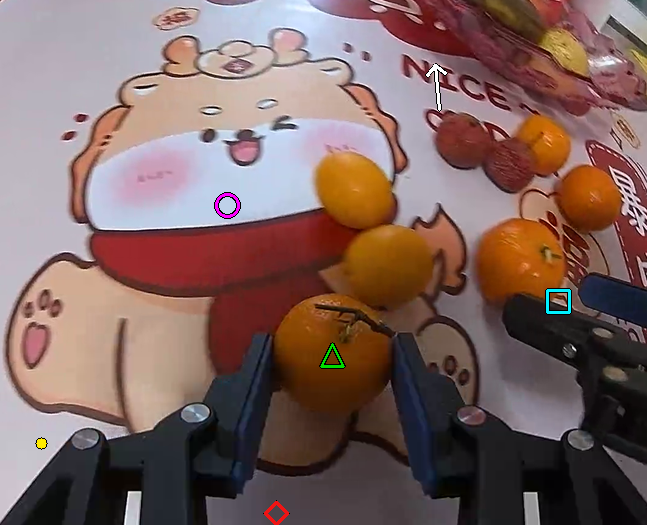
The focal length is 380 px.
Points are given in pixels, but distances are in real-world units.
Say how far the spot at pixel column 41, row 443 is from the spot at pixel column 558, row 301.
It's about 10.2 inches.
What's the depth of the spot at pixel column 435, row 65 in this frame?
Maybe 10.0 inches.
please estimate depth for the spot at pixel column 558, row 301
Estimated at 7.0 inches.
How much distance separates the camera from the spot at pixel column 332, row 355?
Close to 4.2 inches.
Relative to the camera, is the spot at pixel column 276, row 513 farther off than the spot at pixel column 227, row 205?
No
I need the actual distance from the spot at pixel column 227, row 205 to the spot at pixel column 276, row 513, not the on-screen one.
I get 5.1 inches.
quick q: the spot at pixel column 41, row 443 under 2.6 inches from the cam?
No
